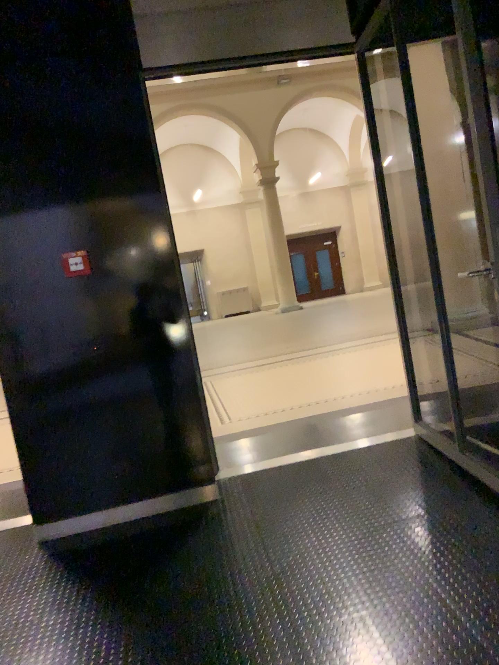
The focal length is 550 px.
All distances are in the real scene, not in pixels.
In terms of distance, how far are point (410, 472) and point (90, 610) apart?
1776mm

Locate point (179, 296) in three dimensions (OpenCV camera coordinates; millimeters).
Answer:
(-395, -167, 3166)

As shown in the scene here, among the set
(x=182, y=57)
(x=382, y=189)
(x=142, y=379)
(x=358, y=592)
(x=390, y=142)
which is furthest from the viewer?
(x=390, y=142)

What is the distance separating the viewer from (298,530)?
8.81 feet

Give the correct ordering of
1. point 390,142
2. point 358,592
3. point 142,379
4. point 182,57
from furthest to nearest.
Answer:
1. point 390,142
2. point 182,57
3. point 142,379
4. point 358,592

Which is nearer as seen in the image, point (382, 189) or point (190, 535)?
point (190, 535)

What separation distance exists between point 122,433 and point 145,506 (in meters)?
0.42

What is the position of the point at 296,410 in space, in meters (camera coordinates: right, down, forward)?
(0.42, 0.74, 4.79)

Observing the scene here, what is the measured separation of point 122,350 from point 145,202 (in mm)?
823

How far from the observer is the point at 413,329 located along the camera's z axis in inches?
144

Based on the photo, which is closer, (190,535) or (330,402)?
(190,535)

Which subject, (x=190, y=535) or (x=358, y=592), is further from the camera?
(x=190, y=535)

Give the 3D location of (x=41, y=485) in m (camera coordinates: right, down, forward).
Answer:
(-1.14, 0.89, 3.05)

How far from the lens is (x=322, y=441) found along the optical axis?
3.88 meters

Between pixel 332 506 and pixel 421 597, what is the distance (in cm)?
84

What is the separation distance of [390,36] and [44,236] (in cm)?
210

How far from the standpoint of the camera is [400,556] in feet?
7.60

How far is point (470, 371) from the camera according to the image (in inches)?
112

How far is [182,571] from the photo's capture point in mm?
2504

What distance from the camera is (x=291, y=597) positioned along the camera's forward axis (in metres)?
2.18

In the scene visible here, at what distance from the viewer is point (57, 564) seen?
276 cm

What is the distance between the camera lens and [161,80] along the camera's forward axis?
3387 mm

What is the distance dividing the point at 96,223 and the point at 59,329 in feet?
2.00
